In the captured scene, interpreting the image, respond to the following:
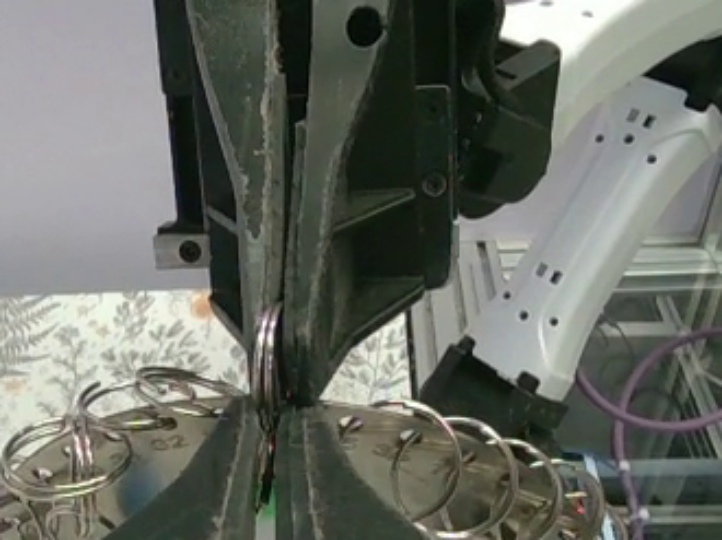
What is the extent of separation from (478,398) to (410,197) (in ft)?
1.10

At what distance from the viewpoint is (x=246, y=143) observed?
0.16 metres

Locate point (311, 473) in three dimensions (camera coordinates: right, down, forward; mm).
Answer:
(-6, 26, 106)

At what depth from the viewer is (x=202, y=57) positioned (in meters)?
0.18

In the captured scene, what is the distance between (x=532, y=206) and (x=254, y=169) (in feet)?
2.40

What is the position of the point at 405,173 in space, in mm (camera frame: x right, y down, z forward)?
(10, -23, 205)

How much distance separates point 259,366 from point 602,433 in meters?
0.59

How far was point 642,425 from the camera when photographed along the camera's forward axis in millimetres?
660

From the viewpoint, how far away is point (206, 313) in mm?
806

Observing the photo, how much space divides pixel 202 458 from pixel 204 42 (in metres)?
0.10

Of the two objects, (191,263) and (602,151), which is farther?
(602,151)

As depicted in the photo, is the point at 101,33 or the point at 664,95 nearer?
the point at 664,95

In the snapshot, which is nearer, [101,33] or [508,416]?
[508,416]

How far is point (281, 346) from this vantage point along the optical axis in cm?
14.1

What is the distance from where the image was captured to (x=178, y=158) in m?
0.22

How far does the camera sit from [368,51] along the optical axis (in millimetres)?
174

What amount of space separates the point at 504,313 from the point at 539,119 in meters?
0.20

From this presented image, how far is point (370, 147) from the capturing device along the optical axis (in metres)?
0.20

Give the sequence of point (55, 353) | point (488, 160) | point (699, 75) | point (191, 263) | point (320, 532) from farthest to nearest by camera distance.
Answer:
point (55, 353), point (699, 75), point (488, 160), point (191, 263), point (320, 532)

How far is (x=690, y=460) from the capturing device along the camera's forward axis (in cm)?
66.5

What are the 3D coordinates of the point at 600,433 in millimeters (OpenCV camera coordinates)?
(187, 130, 681)

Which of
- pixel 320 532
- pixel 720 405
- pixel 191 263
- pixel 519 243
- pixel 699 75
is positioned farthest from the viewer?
pixel 519 243

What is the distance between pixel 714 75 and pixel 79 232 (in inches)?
23.89
